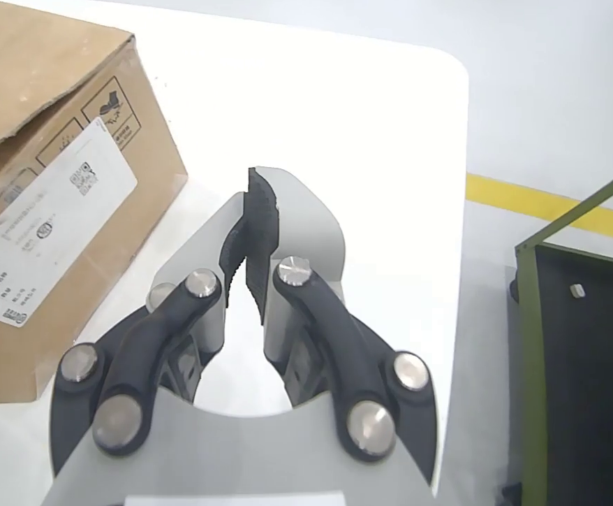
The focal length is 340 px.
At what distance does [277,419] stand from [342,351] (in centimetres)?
1.9

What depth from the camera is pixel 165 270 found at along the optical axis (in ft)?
0.294

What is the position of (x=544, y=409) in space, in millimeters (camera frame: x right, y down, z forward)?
(451, 299, 734)

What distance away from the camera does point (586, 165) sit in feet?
3.760

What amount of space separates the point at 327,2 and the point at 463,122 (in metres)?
1.419

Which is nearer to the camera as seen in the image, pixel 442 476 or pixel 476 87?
pixel 442 476

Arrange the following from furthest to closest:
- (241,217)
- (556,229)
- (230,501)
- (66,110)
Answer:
(556,229)
(66,110)
(241,217)
(230,501)

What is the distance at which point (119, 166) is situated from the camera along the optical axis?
0.724 feet

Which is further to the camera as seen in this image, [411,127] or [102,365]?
[411,127]

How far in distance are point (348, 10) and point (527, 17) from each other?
79.5cm

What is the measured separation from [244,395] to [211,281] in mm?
211

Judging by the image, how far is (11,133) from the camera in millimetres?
139

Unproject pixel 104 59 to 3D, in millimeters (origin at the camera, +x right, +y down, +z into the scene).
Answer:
(-120, -114, 167)

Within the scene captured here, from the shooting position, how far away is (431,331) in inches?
11.62

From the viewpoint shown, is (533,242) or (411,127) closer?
(411,127)

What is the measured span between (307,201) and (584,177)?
1.368 meters

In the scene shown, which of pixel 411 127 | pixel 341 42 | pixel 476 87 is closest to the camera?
pixel 411 127

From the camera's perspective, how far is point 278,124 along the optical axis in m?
0.362

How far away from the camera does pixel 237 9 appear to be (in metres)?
1.342

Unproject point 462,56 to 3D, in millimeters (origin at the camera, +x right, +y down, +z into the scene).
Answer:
(623, -768, 1302)

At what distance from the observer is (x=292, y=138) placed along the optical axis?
1.169ft

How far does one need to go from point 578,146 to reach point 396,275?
4.120 ft

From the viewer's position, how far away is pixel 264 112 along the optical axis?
367mm
